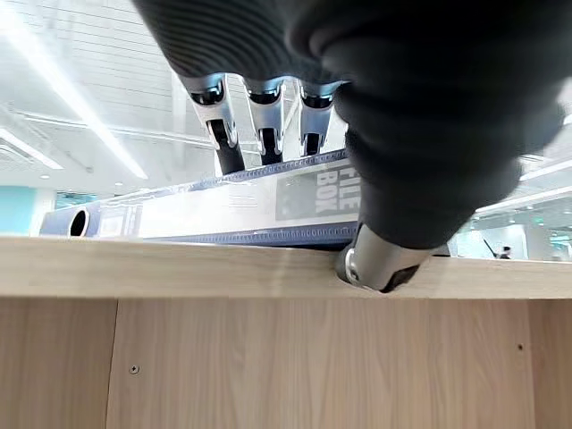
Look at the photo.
How far is the spot at pixel (395, 236) from where the picture was taken?
A: 8.5 cm
B: 5.3 cm
Answer: A
How far is the spot at pixel (552, 97) from where the picture was taken?
A: 4.4 cm
B: 2.6 cm
Answer: A
How far is the spot at pixel (35, 315) from where the picture was taken?
A: 19.8 cm
B: 71.1 cm
C: 37.5 cm
D: 10.4 cm
Answer: A
How far is the spot at pixel (376, 275) from where the picture was taken?
A: 9.6 cm
B: 4.9 cm
C: 35.8 cm
D: 18.5 cm
Answer: A
How far is the spot at pixel (398, 168) from where the picture was taken?
A: 3.6 cm
B: 6.6 cm
C: 12.3 cm
D: 1.9 cm
Answer: B
How far is the spot at pixel (367, 227) from where the picture was taken?
A: 6.1 cm
B: 4.1 cm
C: 9.0 cm
Answer: C
